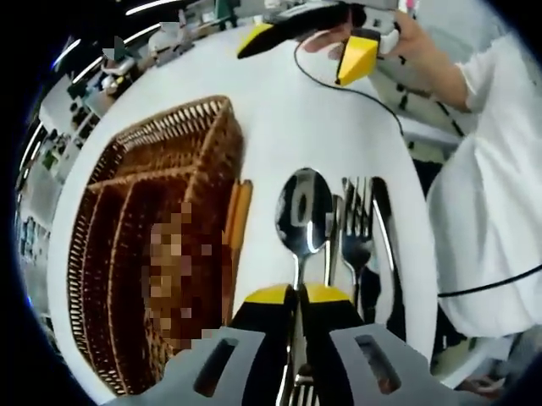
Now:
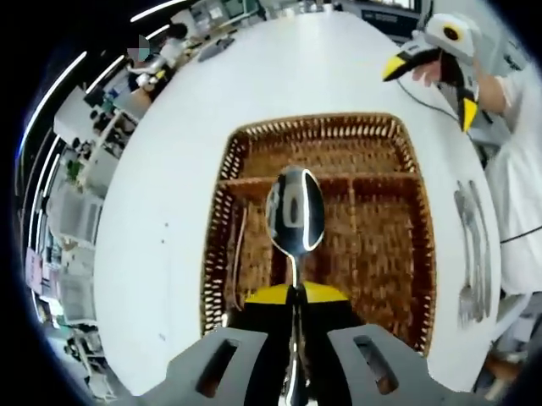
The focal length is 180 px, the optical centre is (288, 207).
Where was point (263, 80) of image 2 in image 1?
[178, 85]
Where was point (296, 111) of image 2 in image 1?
hidden
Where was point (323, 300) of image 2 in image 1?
on the gripper
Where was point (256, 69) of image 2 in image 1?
[182, 75]
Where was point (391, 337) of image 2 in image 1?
on the gripper
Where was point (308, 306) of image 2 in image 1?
on the gripper
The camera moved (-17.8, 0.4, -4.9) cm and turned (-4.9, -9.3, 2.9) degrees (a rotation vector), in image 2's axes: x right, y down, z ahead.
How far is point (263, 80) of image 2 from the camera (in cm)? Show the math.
Match in image 1: (178, 85)
Lens distortion: too large to triangulate
Depth by eye ≈ 37.3 cm
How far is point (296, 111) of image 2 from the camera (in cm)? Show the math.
Match in image 1: hidden, so can't triangulate
Depth by eye ≈ 30.1 cm
